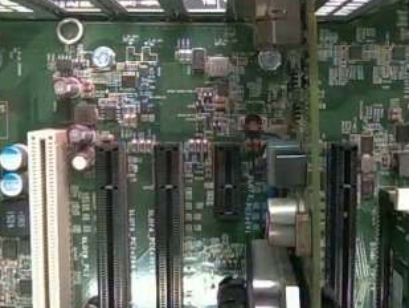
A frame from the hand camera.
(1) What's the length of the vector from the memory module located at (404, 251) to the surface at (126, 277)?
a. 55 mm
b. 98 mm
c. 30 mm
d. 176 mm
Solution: b. 98 mm
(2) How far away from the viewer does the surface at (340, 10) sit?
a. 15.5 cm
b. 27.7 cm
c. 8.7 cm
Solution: a. 15.5 cm
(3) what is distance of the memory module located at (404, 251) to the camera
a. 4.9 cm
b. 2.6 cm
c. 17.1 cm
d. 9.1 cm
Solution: c. 17.1 cm
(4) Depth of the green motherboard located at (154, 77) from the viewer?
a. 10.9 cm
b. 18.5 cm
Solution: b. 18.5 cm
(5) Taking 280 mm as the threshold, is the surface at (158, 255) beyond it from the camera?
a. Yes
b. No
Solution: b. No
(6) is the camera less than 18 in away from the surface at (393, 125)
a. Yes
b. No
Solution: a. Yes
